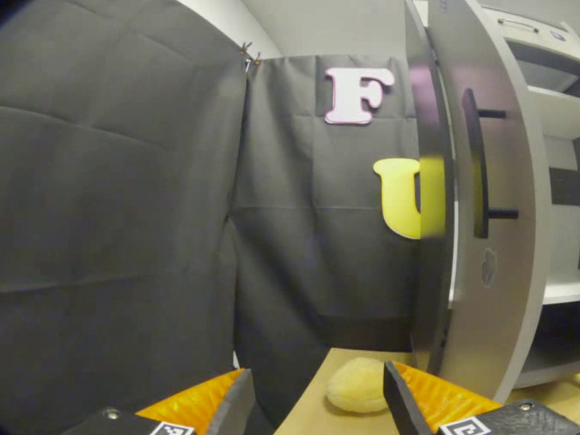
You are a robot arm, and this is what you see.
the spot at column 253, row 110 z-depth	1075mm
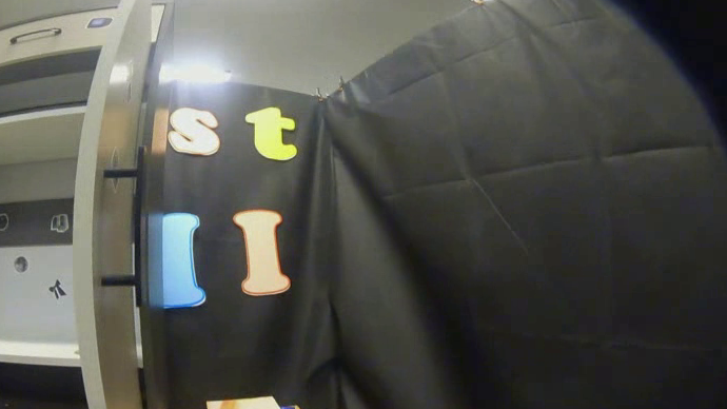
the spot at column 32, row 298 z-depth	441mm
